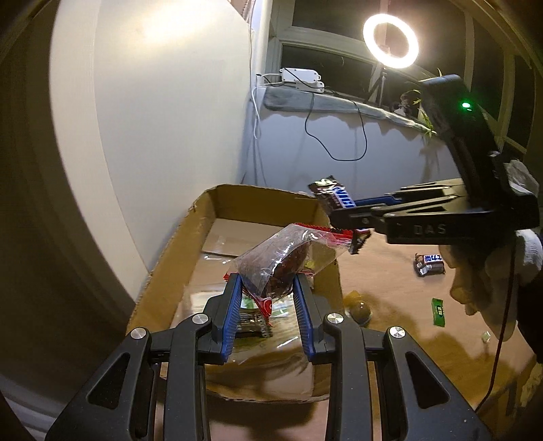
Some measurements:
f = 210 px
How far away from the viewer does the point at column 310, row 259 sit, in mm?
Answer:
122 millimeters or so.
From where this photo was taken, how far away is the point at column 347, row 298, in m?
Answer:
0.237 meters.
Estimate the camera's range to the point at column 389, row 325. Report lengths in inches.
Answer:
Maybe 8.1 inches.
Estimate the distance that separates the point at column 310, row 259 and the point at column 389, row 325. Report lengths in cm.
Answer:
Straight line: 18.4 centimeters.
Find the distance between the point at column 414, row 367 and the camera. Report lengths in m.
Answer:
0.046 meters from the camera.
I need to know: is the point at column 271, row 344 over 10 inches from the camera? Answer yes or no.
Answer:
no
